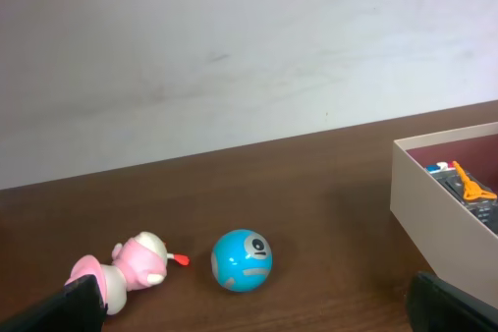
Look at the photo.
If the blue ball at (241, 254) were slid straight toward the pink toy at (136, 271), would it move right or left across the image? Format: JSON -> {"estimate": "left"}
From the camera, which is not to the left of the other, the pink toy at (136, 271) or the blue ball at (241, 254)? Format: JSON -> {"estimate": "the blue ball"}
